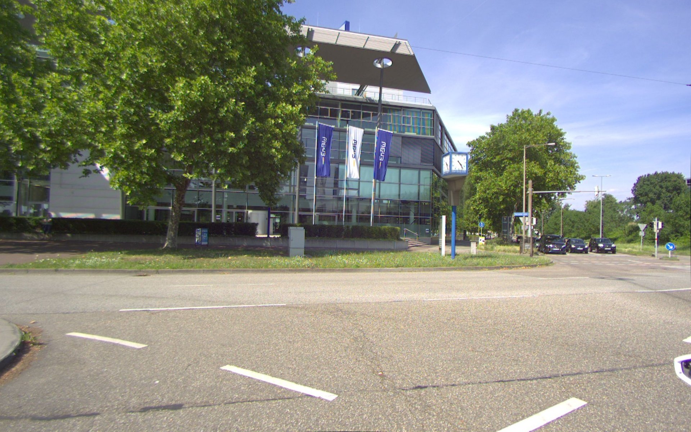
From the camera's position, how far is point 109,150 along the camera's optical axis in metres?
13.6

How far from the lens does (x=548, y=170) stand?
1454 inches

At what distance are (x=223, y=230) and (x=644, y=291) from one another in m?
25.4

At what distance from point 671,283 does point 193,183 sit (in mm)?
45041

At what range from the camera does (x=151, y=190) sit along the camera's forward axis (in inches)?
591

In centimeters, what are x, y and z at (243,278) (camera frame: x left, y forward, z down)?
(307, 1035, 168)

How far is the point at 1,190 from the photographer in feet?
131

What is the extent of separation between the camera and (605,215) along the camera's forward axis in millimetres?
75916

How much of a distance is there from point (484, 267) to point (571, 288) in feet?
19.8

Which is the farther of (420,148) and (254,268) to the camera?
(420,148)

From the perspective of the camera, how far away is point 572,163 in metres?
38.9

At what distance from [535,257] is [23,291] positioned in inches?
859

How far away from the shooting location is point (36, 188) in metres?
36.5

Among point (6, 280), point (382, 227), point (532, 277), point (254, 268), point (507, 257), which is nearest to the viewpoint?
point (6, 280)

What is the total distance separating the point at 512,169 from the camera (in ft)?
118

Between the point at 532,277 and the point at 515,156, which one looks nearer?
the point at 532,277

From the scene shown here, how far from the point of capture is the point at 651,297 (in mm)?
7555

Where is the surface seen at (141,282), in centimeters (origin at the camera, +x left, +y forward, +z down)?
(551, 945, 162)

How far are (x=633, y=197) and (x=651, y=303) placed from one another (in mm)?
90639

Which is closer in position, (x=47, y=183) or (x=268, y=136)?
(x=268, y=136)

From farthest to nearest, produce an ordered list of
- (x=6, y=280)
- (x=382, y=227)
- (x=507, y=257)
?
1. (x=382, y=227)
2. (x=507, y=257)
3. (x=6, y=280)

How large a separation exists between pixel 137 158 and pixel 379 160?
2175 cm

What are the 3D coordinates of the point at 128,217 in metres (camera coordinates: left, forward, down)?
(15.89, 25.62, -0.08)
